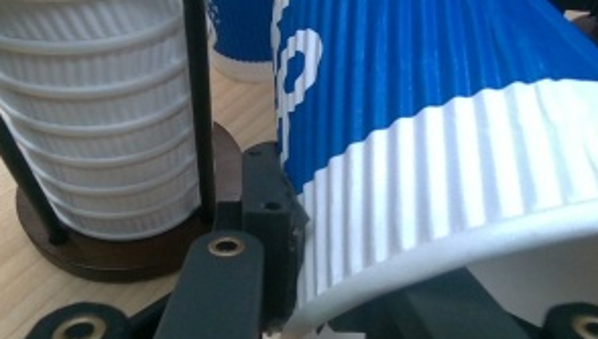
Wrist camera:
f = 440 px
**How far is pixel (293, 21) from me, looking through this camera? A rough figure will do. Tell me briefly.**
The distance from the camera to pixel (293, 21) is 0.11 metres.

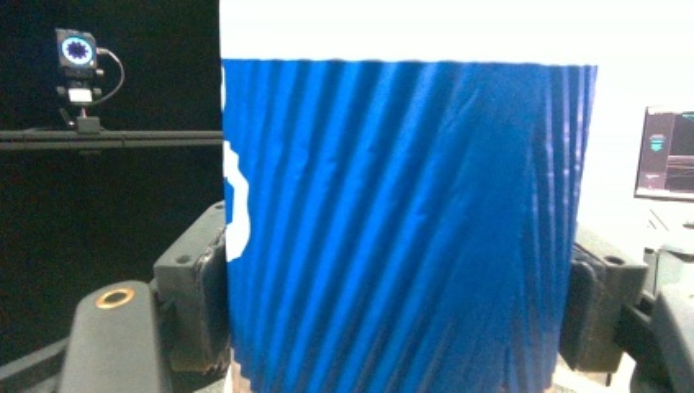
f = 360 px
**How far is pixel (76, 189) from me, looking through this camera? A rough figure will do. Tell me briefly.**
The distance from the camera to pixel (76, 189) is 0.85 metres.

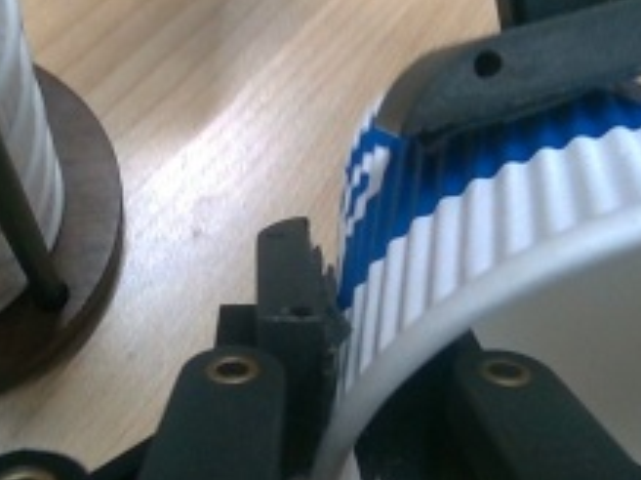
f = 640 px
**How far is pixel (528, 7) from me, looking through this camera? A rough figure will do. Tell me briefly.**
The distance from the camera to pixel (528, 7) is 0.13 metres.

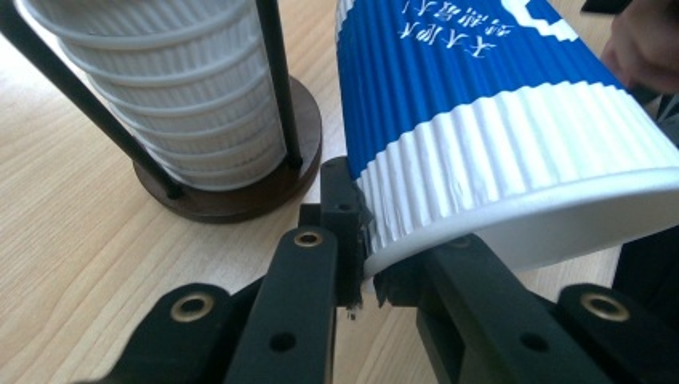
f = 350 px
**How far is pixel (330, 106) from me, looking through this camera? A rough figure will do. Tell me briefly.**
The distance from the camera to pixel (330, 106) is 0.22 metres.

